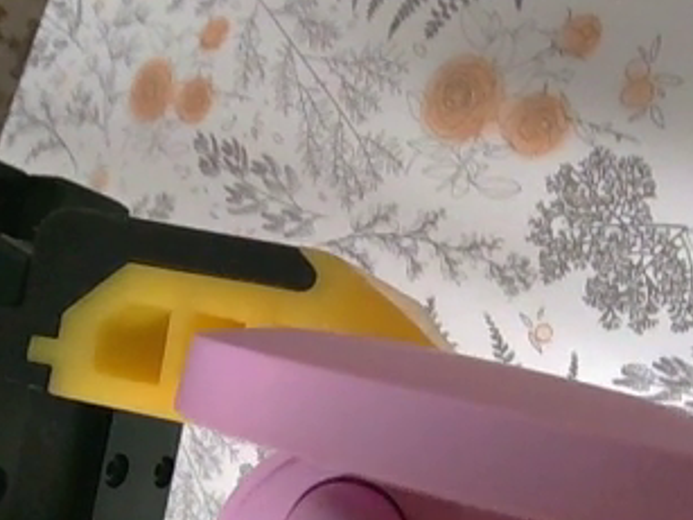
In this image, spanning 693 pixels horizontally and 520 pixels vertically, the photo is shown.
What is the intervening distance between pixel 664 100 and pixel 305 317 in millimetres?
289

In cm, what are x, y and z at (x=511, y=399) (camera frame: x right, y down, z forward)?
(1.4, 1.2, 7.4)

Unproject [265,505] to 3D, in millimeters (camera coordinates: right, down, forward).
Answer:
(-10, 30, 106)

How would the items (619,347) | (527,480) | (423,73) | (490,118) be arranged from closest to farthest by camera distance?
(527,480) < (619,347) < (490,118) < (423,73)

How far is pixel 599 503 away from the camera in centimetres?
6.7

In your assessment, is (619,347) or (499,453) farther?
(619,347)

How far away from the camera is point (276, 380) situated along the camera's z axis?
0.074 m

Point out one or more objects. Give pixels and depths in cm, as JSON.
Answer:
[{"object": "raised lid", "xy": [488, 442], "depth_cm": 6.8}]

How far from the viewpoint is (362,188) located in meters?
0.439

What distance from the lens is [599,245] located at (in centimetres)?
36.6

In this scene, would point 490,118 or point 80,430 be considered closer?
point 80,430

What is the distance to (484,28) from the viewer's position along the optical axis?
0.416 m

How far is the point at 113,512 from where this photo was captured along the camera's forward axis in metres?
0.158

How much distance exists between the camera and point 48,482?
0.145 m

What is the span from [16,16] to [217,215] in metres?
0.321

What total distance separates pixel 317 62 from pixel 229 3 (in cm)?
8.4

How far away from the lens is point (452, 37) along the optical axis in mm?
426

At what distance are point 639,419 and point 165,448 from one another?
0.377ft
